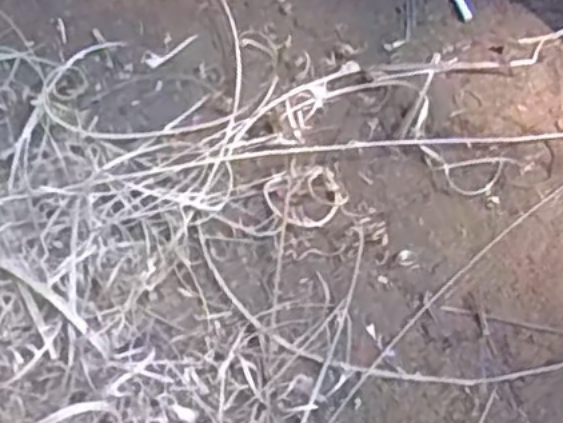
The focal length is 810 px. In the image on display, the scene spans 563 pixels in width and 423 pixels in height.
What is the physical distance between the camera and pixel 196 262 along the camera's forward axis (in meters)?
0.647

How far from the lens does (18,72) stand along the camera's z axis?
0.733 metres

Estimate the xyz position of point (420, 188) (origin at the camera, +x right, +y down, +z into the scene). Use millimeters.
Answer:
(116, -18, 669)

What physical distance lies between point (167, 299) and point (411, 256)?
0.644 ft

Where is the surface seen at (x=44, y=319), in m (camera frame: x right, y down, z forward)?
(-0.173, 0.080, 0.605)

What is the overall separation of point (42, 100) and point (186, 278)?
8.29 inches

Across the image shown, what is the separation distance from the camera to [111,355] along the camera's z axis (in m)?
0.585

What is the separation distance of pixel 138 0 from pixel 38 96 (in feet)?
0.424

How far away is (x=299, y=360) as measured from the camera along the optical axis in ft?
1.997

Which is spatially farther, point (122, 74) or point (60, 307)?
point (122, 74)

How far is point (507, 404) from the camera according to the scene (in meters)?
0.600

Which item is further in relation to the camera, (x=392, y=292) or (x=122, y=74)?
(x=122, y=74)

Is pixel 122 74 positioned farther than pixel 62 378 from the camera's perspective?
Yes

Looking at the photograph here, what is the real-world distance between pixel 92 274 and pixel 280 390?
0.543 feet

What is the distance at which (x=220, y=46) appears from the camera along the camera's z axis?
0.733 meters

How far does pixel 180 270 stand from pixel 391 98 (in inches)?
9.17

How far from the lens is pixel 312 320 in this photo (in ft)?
2.031

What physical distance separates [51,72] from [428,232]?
35.2cm

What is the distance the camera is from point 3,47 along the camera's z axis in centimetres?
74.1

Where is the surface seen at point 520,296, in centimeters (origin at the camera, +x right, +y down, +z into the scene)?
(19.0, 6.8, 63.4)

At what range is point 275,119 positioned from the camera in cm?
69.8
